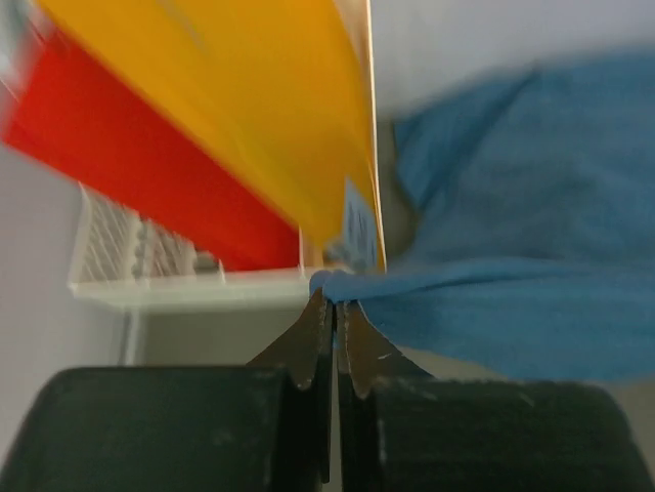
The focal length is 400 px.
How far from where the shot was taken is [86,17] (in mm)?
142

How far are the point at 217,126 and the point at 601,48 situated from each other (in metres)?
0.49

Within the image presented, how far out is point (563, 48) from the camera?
46.2cm

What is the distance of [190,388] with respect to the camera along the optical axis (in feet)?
0.11

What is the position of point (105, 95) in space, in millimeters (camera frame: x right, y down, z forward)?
(-127, -84, 221)

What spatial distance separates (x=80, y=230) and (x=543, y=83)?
55.3 centimetres

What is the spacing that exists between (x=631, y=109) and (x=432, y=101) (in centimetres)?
22.3

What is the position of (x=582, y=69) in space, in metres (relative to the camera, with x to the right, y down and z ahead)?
(0.295, -0.209, 0.465)

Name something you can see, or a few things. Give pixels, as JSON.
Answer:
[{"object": "blue cloth", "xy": [511, 308]}]

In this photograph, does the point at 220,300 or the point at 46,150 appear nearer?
the point at 46,150

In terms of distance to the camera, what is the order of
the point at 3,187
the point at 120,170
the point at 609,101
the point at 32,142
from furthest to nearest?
the point at 609,101
the point at 3,187
the point at 120,170
the point at 32,142

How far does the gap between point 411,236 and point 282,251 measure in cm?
16.1

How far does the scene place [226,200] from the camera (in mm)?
310

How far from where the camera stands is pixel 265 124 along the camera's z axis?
0.23 m

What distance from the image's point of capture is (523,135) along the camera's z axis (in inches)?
17.86

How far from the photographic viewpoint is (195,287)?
0.42 meters

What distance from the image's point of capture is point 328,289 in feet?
0.45

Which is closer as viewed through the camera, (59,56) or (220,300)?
(59,56)
